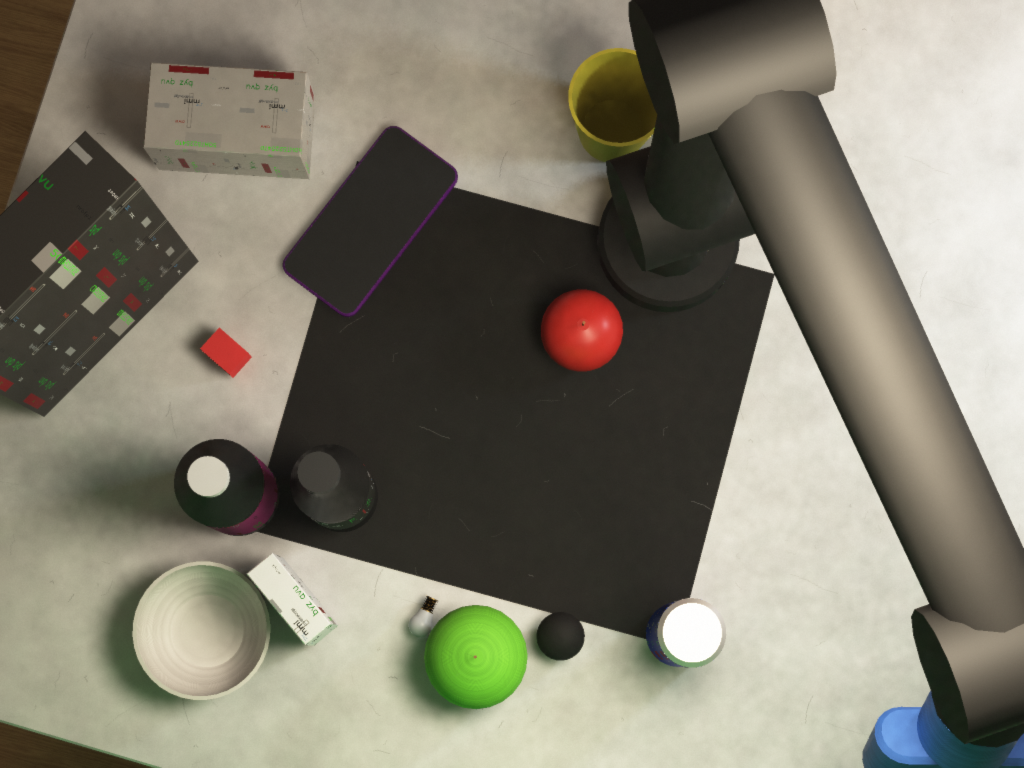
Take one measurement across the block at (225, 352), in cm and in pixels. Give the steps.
True size ≈ 3.7 cm
Opposite edges: (209, 338), (242, 367)
Size in the image = √((242 − 209)² + (367 − 338)²) = 44 px
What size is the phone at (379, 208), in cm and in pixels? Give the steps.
True size ≈ 15.9 cm
Opposite edges: (313, 294), (427, 147)
Size in the image = √((427 − 313)² + (294 − 147)²) = 186 px
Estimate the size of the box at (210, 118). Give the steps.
True size ≈ 13.5 cm
Opposite edges: (146, 115), (312, 125)
Size in the image = √((312 − 146)² + (125 − 115)²) = 166 px
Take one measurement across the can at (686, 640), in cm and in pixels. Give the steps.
True size ≈ 5.2 cm
Opposite edges: (686, 598), (686, 666)
Size in the image = 666 − 598 = 68 px
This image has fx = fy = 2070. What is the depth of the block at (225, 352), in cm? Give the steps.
Depth = focal length × true size / size in the image = 2070 × 3.7 / 44 = 174.1 cm
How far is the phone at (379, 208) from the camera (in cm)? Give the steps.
Depth = focal length × true size / size in the image = 2070 × 15.9 / 186 = 177.0 cm
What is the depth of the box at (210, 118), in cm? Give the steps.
Depth = focal length × true size / size in the image = 2070 × 13.5 / 166 = 168.3 cm
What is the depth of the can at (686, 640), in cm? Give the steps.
Depth = focal length × true size / size in the image = 2070 × 5.2 / 68 = 158.3 cm
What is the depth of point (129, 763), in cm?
249.3
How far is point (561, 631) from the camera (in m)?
1.678
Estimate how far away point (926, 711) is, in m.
1.398
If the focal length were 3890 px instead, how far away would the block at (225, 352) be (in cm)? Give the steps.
Depth = focal length × true size / size in the image = 3890 × 3.7 / 44 = 327.1 cm
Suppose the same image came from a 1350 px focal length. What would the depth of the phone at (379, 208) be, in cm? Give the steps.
Depth = focal length × true size / size in the image = 1350 × 15.9 / 186 = 115.4 cm
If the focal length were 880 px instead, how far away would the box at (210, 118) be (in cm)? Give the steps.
Depth = focal length × true size / size in the image = 880 × 13.5 / 166 = 71.6 cm
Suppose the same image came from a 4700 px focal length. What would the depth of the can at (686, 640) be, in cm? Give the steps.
Depth = focal length × true size / size in the image = 4700 × 5.2 / 68 = 359.4 cm
